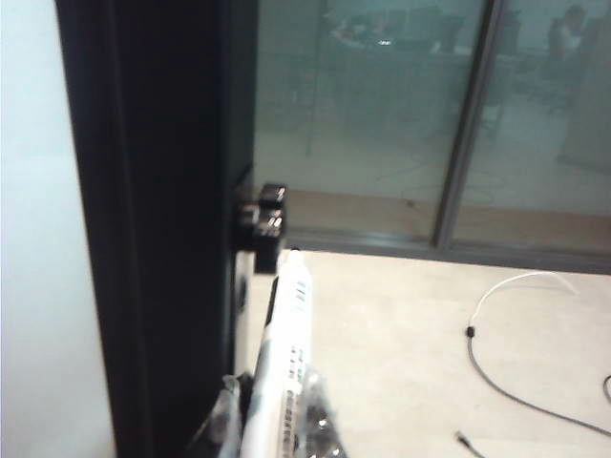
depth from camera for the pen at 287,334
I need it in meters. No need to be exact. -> 0.13 m
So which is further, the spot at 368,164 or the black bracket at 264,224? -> The spot at 368,164
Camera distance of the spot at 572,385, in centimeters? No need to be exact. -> 131 cm
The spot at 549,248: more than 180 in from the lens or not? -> No
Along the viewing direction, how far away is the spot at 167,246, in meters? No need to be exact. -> 0.09 m
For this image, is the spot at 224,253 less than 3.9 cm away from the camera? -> No
